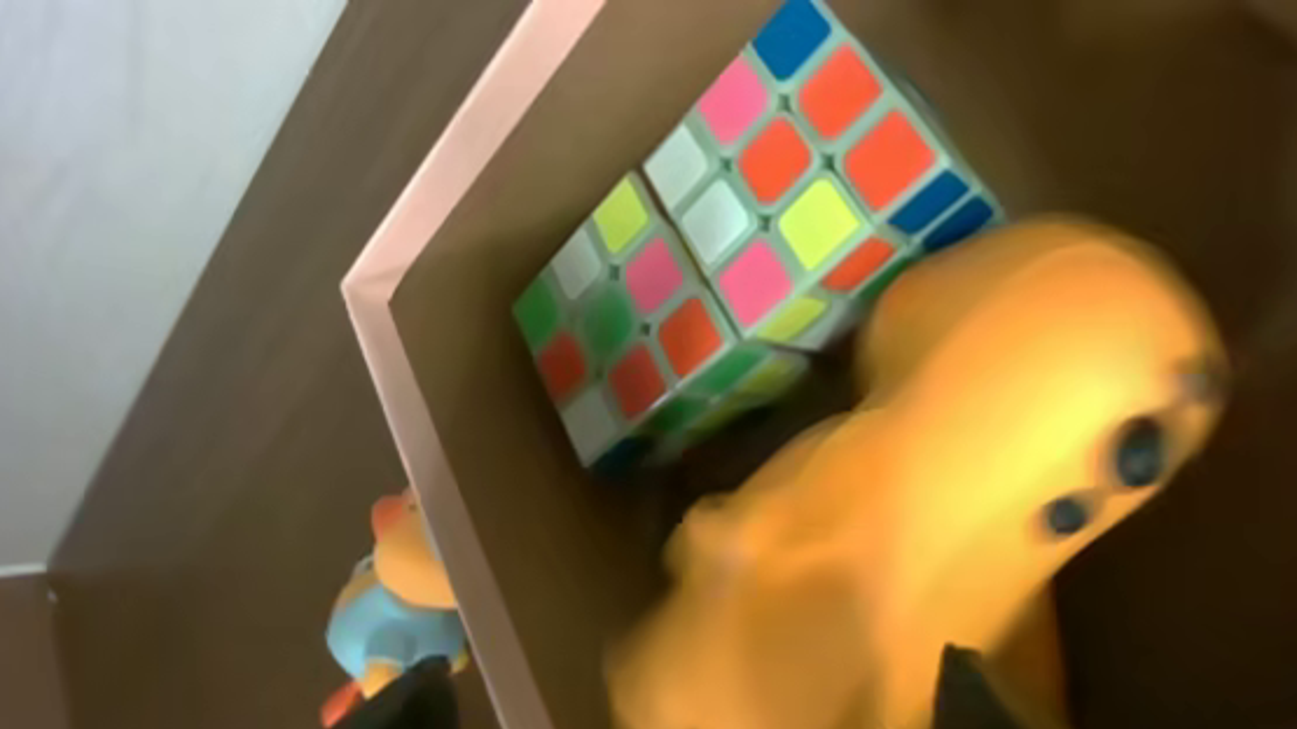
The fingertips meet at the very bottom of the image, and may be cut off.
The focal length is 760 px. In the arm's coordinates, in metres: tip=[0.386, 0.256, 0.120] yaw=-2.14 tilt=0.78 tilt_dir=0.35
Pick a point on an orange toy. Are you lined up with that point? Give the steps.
Orange toy: pixel (882, 550)
Where the gripper would land if it went straight down: (865, 612)
Gap right in the picture ≈ 0.002 m
Gap up in the picture ≈ 0.012 m
Picture right, in the arm's axes = (cos(yaw), sin(yaw)) = (cos(-2.14), sin(-2.14)) = (-0.539, -0.842)
Picture up, in the arm's axes = (-sin(yaw), cos(yaw)) = (0.842, -0.539)
Move = gap right · picture right + gap up · picture up = 0.002 · (-0.539, -0.842) + 0.012 · (0.842, -0.539) = (0.009, -0.008) m
Target = tip + move = (0.386, 0.256) + (0.009, -0.008) = (0.395, 0.248) m
Length of the move = √(0.009² + (-0.008)²) = 0.012 m
Lined up (within 0.02 m)? 0.012 < 0.02, so yes
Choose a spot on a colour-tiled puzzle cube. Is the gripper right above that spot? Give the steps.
Colour-tiled puzzle cube: pixel (653, 372)
Where the gripper would land if it went straight down: (865, 612)
Gap right in the picture ≈ -0.063 m
Gap up in the picture ≈ 0.047 m
Picture right, in the arm's axes = (cos(yaw), sin(yaw)) = (cos(-2.14), sin(-2.14)) = (-0.539, -0.842)
Picture up, in the arm's axes = (-sin(yaw), cos(yaw)) = (0.842, -0.539)
Move = gap right · picture right + gap up · picture up = -0.063 · (-0.539, -0.842) + 0.047 · (0.842, -0.539) = (0.074, 0.028) m
Target = tip + move = (0.386, 0.256) + (0.074, 0.028) = (0.460, 0.284) m
Length of the move = √(0.074² + 0.028²) = 0.079 m
Lined up (within 0.02 m)? 0.079 ≥ 0.02, so no
